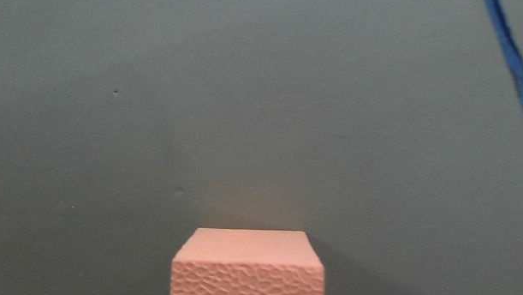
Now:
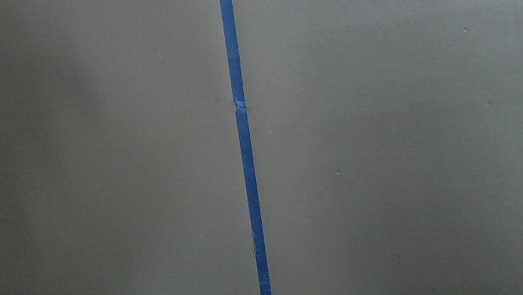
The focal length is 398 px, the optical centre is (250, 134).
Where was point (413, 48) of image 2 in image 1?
[49, 133]
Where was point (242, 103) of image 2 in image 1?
out of view
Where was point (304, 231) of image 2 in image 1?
out of view
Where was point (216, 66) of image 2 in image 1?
out of view
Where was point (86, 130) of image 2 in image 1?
out of view
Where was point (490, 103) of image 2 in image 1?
[181, 191]
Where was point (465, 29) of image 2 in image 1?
[116, 93]
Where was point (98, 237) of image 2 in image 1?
out of view
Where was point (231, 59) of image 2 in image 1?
out of view
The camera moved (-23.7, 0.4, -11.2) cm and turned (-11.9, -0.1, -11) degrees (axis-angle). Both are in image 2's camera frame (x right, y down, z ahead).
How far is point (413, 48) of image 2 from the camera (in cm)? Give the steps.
Match in image 1: (49, 133)
Lens distortion: small
Corrected for the turn = (49, 133) rotated by (11.9, 0.1, 11) degrees = (55, 10)
Shift in x = 55 - 413 = -358 px
Pixels from centre = 55 - 250 = -195 px
Depth = (focal length × move right - pixels from centre × move ahead) / shift = (398 × (-23.7) - (-195) × (-11.2)) / (-358) = (-9432.6 - 2184) / (-358) = -11616.6 / (-358) = 32.4 cm
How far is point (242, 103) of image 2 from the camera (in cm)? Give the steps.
Match in image 1: out of view, so can't triangulate
Depth by eye ≈ 33.9 cm
